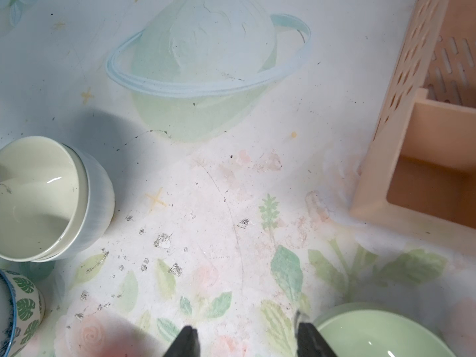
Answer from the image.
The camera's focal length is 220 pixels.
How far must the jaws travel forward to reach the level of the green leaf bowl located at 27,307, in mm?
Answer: 114
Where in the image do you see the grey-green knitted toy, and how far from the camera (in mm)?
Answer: not found
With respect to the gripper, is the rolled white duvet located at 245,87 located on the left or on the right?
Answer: not visible
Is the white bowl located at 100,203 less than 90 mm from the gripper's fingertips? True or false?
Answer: false
